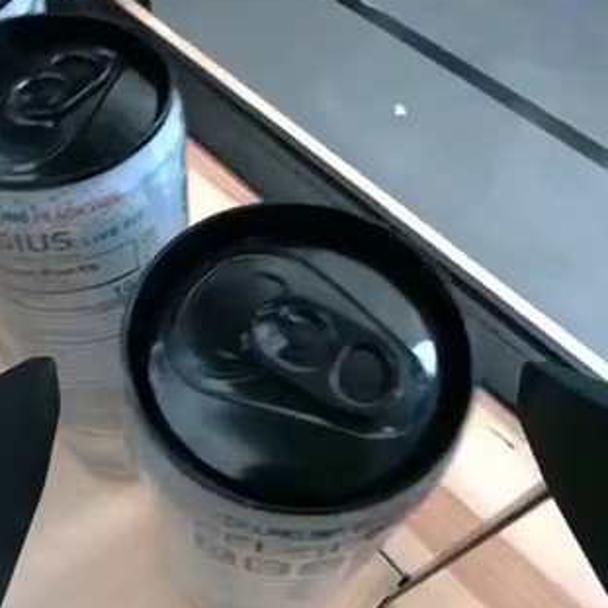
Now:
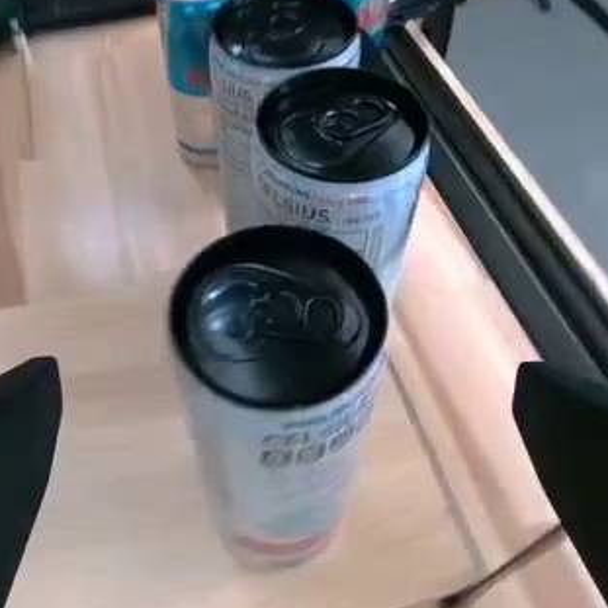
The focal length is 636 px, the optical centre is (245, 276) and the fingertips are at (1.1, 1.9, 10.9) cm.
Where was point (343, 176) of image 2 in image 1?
[70, 173]
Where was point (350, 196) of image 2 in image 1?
[92, 199]
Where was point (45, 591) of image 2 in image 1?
out of view
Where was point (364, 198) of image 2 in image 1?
[113, 196]
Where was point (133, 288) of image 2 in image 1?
out of view
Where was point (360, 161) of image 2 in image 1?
[89, 143]
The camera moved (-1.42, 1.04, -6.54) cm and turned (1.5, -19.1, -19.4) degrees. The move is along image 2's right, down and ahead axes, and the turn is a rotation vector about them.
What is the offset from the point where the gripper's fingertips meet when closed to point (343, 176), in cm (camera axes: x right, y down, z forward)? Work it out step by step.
Same point in image 1: (70, 173)
Lens distortion: small
Corrected for the turn = (70, 173) rotated by (-1.5, 19.1, 19.4) degrees = (322, 177)
Disparity in x = 322 - 343 = -21 px
Pixels from centre = 322 - 245 = 77 px
Depth = (focal length * move right - pixels from centre * move ahead) / disparity = (636 * (-1.42) - 77 * (-6.54)) / (-21) = (-903.12 - (-503.58)) / (-21) = -399.54 / (-21) = 19.0 cm
Right of the camera = (x - centre x) * depth / focal length = (343 - 245) * 19.0 / 636 = 2.9 cm
Down from the camera = (y - centre y) * depth / focal length = (176 - 276) * 19.0 / 636 = -3.0 cm
From the fingertips = (right, down, depth) - fingertips = (2.9, -3.0, 19.0) - (1.1, 1.9, 10.9) = (1.8, -4.9, 8.1) cm
Between the fingers? no
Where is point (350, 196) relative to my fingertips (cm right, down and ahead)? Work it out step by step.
Same point in image 1: (92, 199)
Lens distortion: small, but the shift is too small to rely on once the turn is undone
Estimated depth ~ 19.1 cm
Right of the camera = (x - centre x) * depth / focal length = (350 - 245) * 19.1 / 636 = 3.2 cm
Down from the camera = (y - centre y) * depth / focal length = (196 - 276) * 19.1 / 636 = -2.4 cm
From the fingertips = (right, down, depth) - fingertips = (3.2, -2.4, 19.1) - (1.1, 1.9, 10.9) = (2.1, -4.3, 8.2) cm
Between the fingers? no
